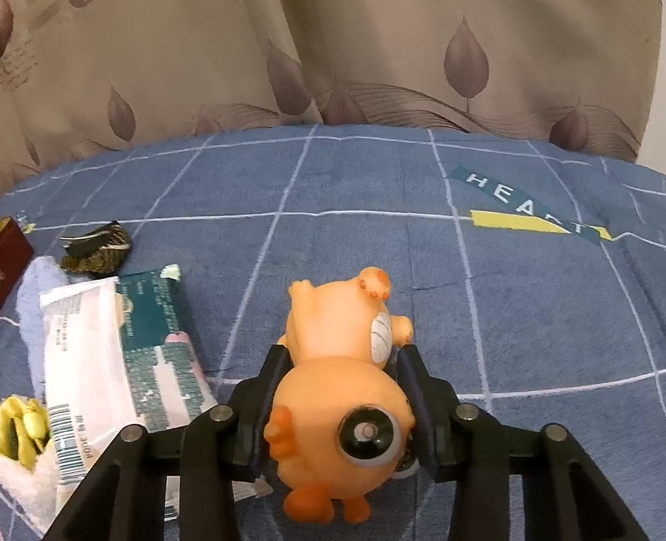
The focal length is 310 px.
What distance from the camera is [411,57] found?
0.260 metres

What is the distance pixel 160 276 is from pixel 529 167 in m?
0.320

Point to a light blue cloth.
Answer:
(34, 305)

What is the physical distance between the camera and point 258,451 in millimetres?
67

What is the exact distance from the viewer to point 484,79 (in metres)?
0.264

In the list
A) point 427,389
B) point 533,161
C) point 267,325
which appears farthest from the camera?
point 533,161

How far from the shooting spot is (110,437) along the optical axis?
0.267 ft

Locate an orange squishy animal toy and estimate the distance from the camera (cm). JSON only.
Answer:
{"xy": [340, 386], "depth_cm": 8.3}

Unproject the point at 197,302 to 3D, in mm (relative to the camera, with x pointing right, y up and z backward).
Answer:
(-77, -18, -165)

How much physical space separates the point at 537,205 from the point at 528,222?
0.032 metres

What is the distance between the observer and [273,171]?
255 millimetres

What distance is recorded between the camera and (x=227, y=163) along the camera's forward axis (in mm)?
275

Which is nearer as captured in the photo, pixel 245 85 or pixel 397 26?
pixel 397 26

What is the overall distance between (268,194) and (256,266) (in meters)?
0.076

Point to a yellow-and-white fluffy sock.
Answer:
(21, 441)

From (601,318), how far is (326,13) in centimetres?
34.1

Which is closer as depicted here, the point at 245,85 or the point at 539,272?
the point at 539,272

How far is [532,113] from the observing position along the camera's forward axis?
0.275 m

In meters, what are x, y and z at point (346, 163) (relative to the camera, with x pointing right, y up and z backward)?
(0.011, 0.091, -0.254)

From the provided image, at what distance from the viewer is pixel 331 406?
78 mm
